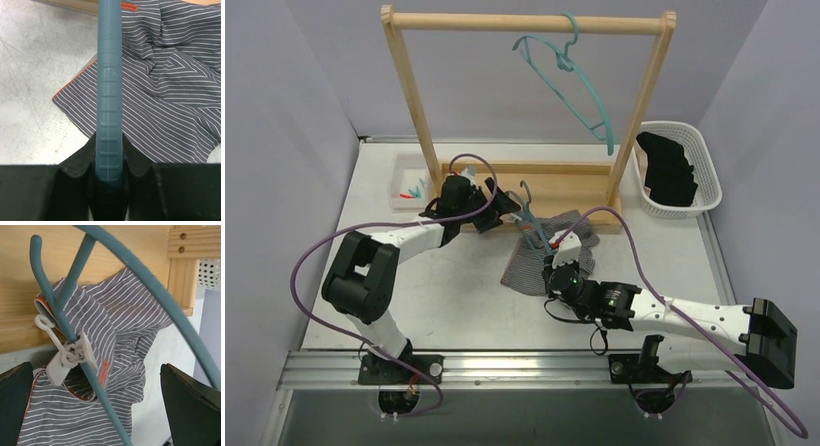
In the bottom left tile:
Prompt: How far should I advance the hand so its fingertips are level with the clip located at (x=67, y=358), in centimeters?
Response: 0.8 centimeters

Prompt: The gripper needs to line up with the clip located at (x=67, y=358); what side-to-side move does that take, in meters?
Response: 0.020 meters left

